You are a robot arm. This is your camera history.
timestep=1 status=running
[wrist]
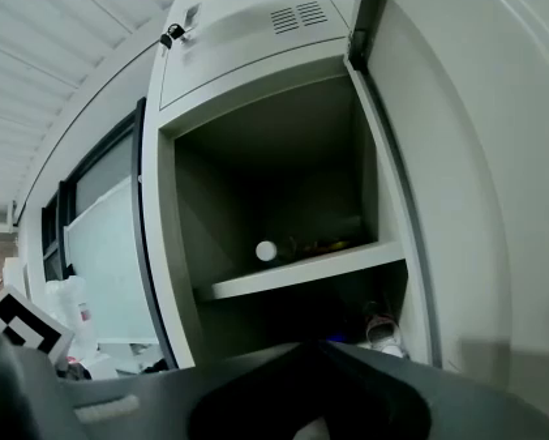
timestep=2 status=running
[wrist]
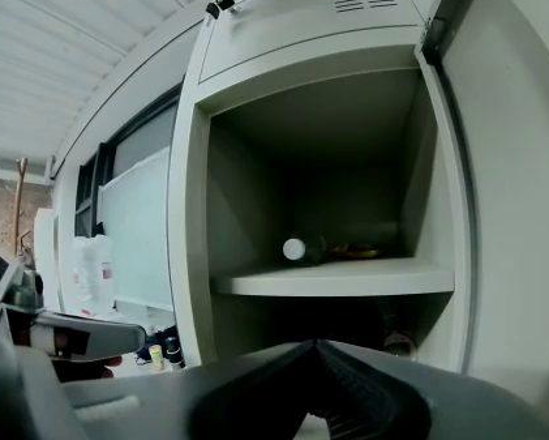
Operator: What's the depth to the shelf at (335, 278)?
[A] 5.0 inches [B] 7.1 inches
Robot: B
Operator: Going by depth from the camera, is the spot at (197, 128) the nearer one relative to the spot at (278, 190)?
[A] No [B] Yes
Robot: B
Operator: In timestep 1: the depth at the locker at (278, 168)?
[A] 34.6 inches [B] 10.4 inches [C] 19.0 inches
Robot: C
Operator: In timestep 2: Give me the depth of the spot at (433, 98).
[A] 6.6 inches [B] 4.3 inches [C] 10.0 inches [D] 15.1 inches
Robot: B
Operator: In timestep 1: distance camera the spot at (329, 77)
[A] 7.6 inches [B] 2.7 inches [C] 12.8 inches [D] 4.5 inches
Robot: A
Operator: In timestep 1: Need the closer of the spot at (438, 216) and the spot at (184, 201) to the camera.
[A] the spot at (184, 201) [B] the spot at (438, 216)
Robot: B
